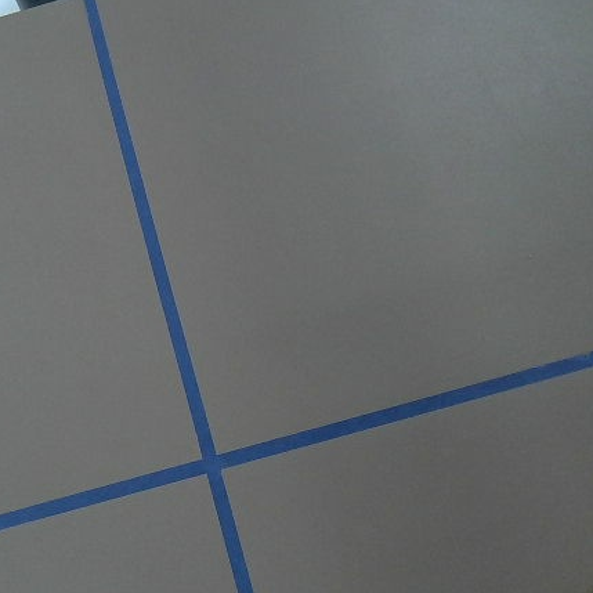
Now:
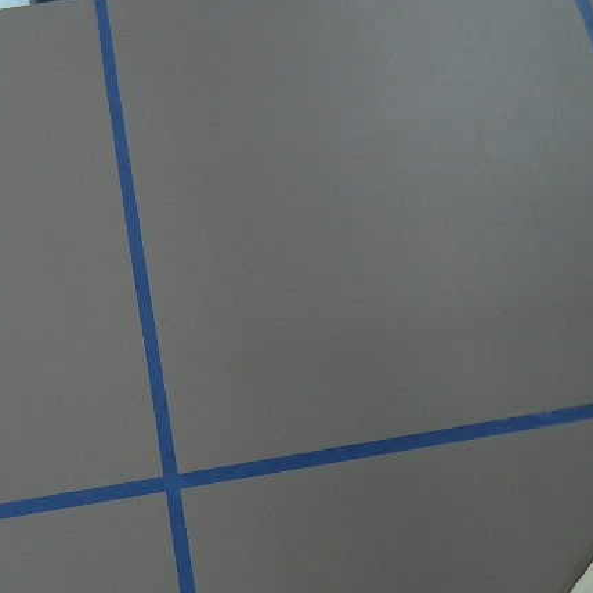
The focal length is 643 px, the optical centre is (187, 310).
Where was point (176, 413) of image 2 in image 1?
[208, 396]
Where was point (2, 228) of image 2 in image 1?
[17, 233]
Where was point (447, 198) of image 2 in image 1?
[458, 149]
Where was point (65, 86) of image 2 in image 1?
[63, 86]
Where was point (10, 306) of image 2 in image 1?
[33, 308]
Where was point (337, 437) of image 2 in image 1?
[373, 402]
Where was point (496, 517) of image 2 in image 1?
[545, 465]
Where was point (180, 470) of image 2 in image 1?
[218, 451]
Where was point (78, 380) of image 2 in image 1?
[108, 373]
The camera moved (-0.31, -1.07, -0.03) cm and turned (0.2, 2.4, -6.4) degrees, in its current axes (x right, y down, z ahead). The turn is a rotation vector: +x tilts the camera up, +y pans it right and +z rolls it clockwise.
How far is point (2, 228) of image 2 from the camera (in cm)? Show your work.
Match in image 1: (17, 233)
Lens distortion: small
Without the rotation = (17, 233) rotated by (-0.2, -2.4, 6.4) degrees = (-2, 214)
Parallax in y = 214 - 228 = -14 px
Pixels from centre = 214 - 310 = -96 px
Depth = (focal length · move down - pixels from centre · move ahead) / parallax = (643 · (-1.07) - (-96) · (-0.03)) / (-14) = (-688.01 - 2.88) / (-14) = -690.89 / (-14) = 49.3 cm
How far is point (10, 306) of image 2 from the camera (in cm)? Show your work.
Match in image 1: (33, 308)
Lens distortion: small
Without the rotation = (33, 308) rotated by (-0.2, -2.4, 6.4) degrees = (5, 291)
Parallax in y = 291 - 306 = -15 px
Pixels from centre = 291 - 310 = -19 px
Depth = (focal length · move down - pixels from centre · move ahead) / parallax = (643 · (-1.07) - (-19) · (-0.03)) / (-15) = (-688.01 - 0.57) / (-15) = -688.58 / (-15) = 45.9 cm
